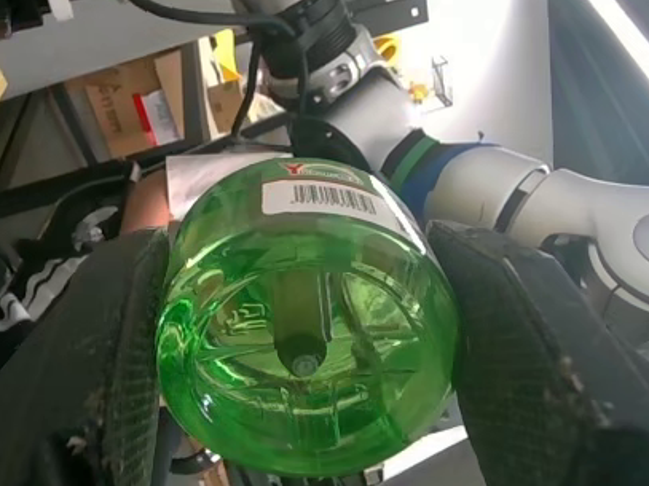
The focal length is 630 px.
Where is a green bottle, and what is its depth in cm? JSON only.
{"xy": [306, 335], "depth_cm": 8.4}
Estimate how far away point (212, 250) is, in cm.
8.3
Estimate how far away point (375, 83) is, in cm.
37.1
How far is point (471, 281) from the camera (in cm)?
8.2
